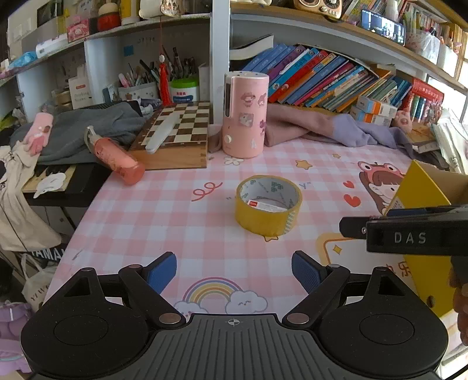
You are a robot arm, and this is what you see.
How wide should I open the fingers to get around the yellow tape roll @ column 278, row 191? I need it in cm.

about 8 cm

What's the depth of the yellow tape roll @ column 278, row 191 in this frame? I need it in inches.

about 13 in

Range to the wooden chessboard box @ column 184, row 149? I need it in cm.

about 37 cm

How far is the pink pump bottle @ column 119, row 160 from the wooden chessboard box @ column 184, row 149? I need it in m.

about 0.12 m

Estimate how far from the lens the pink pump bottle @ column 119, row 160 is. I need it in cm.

about 33 cm

